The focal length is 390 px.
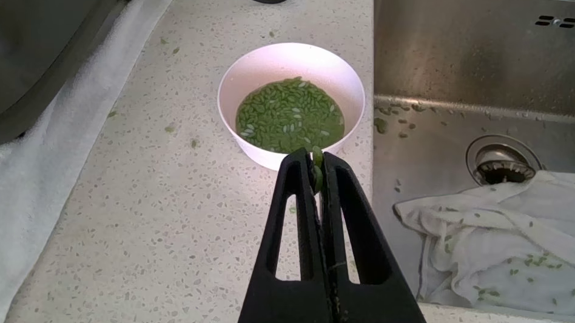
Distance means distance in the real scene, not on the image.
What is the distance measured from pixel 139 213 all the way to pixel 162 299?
3.14 inches

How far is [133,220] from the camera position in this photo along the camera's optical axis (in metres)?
0.333

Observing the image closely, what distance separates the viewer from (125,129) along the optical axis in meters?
0.383

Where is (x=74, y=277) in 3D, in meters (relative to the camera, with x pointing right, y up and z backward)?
(-0.171, -0.094, -0.305)

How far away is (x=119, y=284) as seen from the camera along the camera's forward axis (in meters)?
0.303

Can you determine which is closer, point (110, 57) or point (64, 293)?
point (64, 293)

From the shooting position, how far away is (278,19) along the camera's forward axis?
471 mm

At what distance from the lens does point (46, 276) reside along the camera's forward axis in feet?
1.002

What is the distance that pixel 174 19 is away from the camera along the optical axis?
1.542 feet

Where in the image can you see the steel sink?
(508, 71)

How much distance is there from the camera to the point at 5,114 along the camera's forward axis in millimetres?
264

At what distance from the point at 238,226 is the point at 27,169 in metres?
0.202

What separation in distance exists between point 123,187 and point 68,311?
0.364 ft

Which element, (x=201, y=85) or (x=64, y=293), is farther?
(x=201, y=85)

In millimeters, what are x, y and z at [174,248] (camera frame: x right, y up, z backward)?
(-94, -72, -319)

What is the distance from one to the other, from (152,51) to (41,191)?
192 millimetres

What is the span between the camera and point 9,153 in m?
0.354
